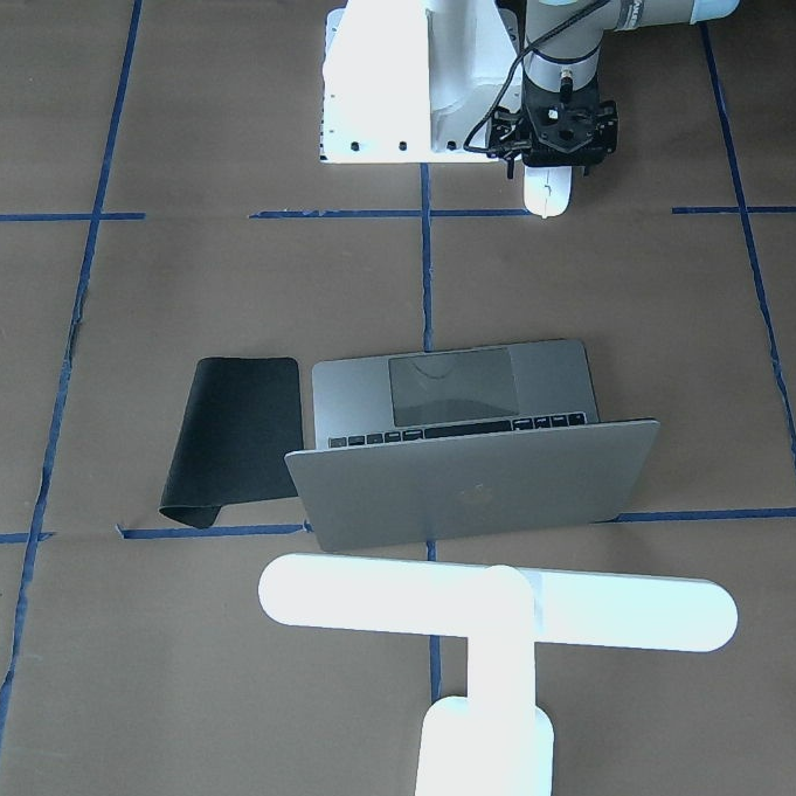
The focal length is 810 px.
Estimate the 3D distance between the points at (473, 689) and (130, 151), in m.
0.877
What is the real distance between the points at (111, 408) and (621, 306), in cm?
58.7
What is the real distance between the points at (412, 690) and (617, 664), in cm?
20.0
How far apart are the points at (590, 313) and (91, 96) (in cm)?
71.4
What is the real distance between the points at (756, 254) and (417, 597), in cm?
72.0
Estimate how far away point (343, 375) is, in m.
0.886
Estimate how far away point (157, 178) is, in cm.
100.4
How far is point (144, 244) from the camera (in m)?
0.962
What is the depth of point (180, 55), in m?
1.083
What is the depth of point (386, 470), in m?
0.668
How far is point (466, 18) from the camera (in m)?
0.947
